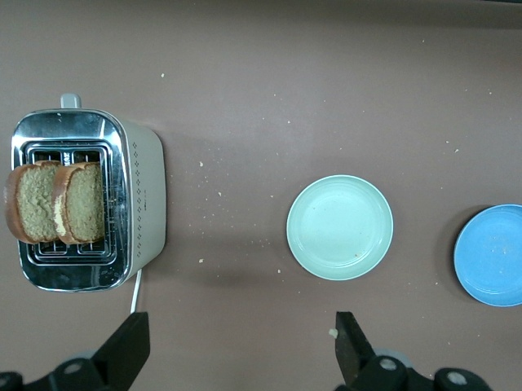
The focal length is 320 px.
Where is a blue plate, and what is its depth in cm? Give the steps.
Position in the image: (493, 254)
Endpoints: (487, 208), (487, 304)
Apparent size = 304 - 208 = 96 px
True size ≈ 18.4 cm
Depth = focal length · true size / apparent size = 320 · 18.4 / 96 = 61.3 cm
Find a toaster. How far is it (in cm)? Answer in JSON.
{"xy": [143, 195], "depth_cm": 46.5}
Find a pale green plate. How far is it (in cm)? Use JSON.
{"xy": [338, 227], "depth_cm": 59.8}
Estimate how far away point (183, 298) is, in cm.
61.3
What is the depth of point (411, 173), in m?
0.60
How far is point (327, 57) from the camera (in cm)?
57.6
